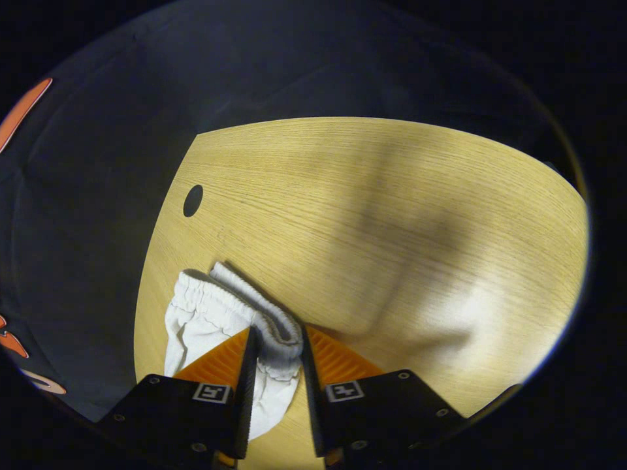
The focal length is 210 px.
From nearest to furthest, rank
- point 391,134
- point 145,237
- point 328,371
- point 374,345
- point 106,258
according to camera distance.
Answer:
point 328,371 < point 374,345 < point 391,134 < point 106,258 < point 145,237

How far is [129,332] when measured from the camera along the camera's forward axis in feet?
1.171

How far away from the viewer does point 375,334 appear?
0.139m

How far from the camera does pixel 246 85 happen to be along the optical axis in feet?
1.177

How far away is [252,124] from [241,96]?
20.2cm

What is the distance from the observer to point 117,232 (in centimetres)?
29.9

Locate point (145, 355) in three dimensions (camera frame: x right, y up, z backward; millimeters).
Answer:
(-414, -363, -320)

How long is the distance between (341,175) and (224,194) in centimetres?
17.3

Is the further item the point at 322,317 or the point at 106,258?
the point at 106,258

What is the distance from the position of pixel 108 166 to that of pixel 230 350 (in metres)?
0.438

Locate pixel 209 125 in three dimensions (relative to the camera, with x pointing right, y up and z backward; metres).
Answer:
(-0.241, 0.313, -0.403)

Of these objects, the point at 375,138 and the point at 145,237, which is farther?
the point at 145,237

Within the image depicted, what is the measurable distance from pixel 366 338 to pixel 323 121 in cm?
26.0

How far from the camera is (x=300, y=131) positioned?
0.234m

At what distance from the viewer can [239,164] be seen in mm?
275

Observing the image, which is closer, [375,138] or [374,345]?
[374,345]

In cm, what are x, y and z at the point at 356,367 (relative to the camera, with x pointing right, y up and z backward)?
(2.5, -7.2, -8.1)

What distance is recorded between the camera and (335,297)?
0.164m

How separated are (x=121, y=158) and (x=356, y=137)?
0.427 metres

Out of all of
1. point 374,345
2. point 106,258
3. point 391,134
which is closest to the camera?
point 374,345

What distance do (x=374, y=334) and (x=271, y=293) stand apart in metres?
0.106

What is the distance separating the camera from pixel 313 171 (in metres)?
0.208

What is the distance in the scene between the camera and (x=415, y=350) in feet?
0.395
